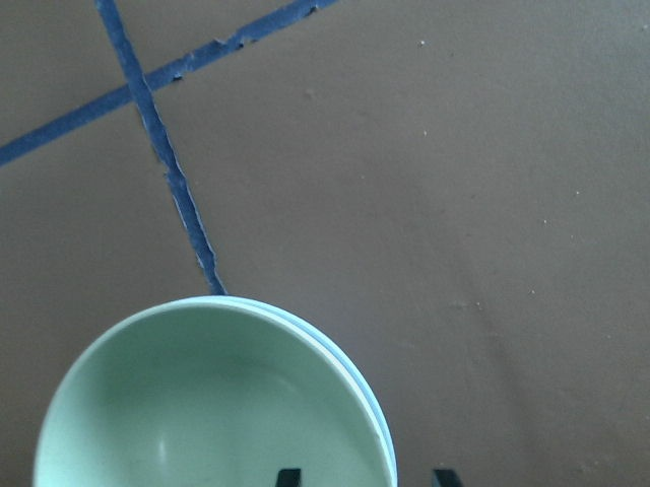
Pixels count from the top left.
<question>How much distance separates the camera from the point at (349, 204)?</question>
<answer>233 mm</answer>
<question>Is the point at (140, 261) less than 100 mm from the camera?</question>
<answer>no</answer>
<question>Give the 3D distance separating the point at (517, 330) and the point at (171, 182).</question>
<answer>187 mm</answer>
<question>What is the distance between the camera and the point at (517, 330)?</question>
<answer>223 mm</answer>
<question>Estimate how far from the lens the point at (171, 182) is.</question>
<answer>244 mm</answer>
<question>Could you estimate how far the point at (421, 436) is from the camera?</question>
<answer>227 mm</answer>
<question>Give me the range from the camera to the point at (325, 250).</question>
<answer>234 mm</answer>
